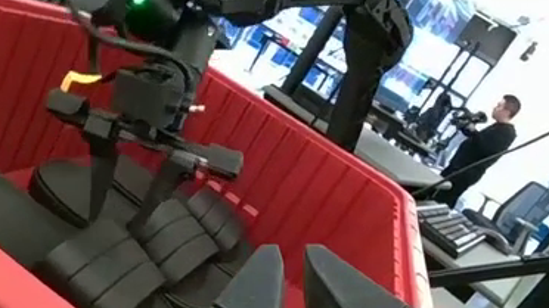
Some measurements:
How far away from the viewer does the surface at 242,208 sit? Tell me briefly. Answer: Looks like 26.6 inches.
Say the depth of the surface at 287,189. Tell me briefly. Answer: Roughly 26.1 inches.
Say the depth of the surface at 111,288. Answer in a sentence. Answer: That's 15.3 inches.
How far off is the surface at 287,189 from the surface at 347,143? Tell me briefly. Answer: Roughly 4.9 inches in a straight line.
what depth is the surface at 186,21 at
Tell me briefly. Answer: Approximately 17.0 inches.
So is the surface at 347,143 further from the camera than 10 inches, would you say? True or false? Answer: True.
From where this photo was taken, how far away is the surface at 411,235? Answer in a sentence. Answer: The surface at 411,235 sits about 17.5 inches away.
